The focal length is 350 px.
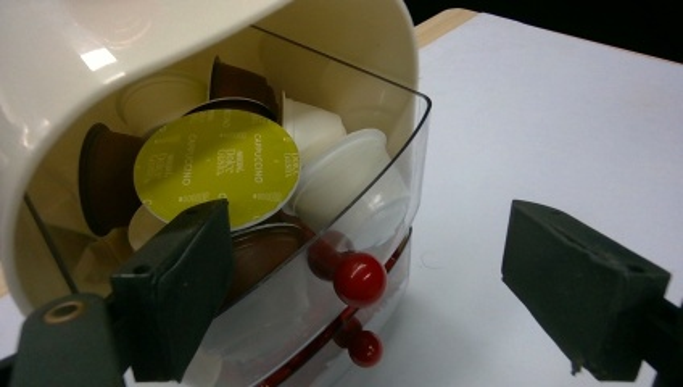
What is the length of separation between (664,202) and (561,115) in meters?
0.121

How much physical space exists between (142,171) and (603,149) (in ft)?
1.200

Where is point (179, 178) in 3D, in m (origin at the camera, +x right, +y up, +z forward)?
(-0.049, 0.005, 0.106)

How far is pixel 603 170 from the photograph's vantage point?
30.0 cm

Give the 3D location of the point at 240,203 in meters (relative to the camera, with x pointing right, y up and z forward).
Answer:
(-0.029, -0.003, 0.100)

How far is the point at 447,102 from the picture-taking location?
386mm

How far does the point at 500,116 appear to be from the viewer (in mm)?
361

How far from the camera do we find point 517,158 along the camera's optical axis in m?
0.319

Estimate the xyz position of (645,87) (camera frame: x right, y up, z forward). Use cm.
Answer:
(31.9, 11.1, 36.4)

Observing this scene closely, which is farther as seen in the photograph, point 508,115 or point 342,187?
point 508,115

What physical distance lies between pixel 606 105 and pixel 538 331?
0.863 feet

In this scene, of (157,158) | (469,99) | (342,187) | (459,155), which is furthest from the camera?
(469,99)

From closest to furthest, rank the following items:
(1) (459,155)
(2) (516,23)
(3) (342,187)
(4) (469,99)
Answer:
1. (3) (342,187)
2. (1) (459,155)
3. (4) (469,99)
4. (2) (516,23)

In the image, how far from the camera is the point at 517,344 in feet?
0.718

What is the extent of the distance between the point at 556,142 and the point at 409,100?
262 millimetres

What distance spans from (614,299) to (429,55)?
0.446m

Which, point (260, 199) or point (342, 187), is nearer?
point (260, 199)

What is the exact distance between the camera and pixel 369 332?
0.174 meters

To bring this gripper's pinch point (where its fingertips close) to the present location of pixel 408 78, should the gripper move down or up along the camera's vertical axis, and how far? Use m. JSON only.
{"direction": "up", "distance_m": 0.050}

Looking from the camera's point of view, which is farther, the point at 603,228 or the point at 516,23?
the point at 516,23

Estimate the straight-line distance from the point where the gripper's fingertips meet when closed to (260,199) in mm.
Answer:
36

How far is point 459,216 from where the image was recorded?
0.286 metres

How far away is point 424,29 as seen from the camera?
510mm

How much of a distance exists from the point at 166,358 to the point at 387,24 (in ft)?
0.361

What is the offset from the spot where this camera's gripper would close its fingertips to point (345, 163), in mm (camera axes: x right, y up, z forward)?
(-8, 19, 24)

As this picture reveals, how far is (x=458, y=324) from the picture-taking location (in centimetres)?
23.1

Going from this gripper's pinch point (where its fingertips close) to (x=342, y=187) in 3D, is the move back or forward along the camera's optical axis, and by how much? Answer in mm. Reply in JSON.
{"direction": "forward", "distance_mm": 23}
